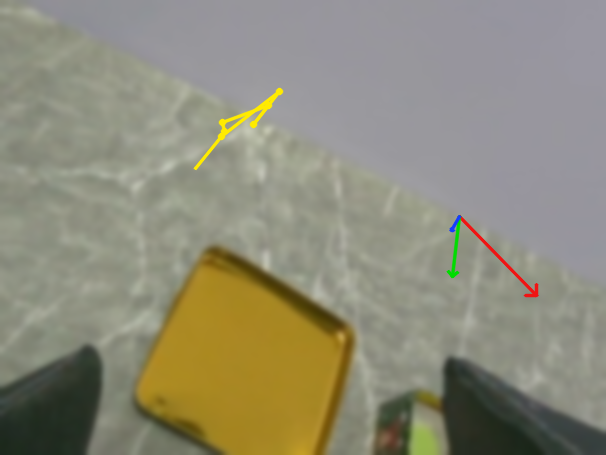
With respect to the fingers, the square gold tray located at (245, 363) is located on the left.
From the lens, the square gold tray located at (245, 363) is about 54.1 centimetres away.
